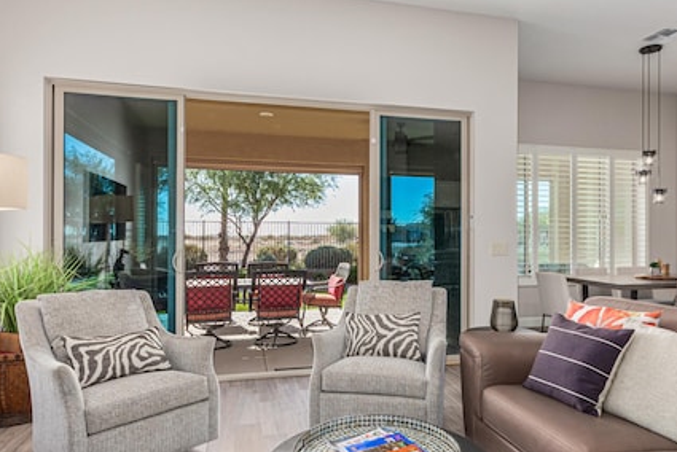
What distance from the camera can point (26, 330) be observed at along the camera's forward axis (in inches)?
102

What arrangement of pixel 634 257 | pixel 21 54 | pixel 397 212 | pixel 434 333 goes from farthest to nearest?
1. pixel 634 257
2. pixel 397 212
3. pixel 21 54
4. pixel 434 333

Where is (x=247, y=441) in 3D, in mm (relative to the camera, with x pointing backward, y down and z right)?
(-2960, 1235, -513)

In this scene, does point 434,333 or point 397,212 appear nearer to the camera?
point 434,333

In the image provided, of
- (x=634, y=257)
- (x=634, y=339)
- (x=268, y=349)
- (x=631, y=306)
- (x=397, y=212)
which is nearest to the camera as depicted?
(x=634, y=339)

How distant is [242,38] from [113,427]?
299 centimetres

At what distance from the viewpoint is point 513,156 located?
15.2 ft

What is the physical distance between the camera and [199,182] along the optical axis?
1010 cm

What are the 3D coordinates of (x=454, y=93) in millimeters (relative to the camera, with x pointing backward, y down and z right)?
(-4528, -1179, 1039)

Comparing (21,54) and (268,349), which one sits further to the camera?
(268,349)

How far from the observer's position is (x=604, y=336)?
2143mm

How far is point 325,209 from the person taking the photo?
10.4 metres

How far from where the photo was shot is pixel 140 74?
3.98 metres

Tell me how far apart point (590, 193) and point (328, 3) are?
4.20m

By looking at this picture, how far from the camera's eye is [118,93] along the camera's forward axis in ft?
13.2

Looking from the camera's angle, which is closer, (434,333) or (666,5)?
(434,333)

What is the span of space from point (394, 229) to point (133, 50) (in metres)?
2.50

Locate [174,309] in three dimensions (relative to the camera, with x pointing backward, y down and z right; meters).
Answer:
(-4.11, 0.66, -1.27)

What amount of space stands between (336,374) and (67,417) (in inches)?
50.2

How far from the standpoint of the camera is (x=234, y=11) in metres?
4.15

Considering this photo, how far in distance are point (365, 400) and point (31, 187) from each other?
2.81m

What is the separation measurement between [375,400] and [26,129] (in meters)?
3.09

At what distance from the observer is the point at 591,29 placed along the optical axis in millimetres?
4804
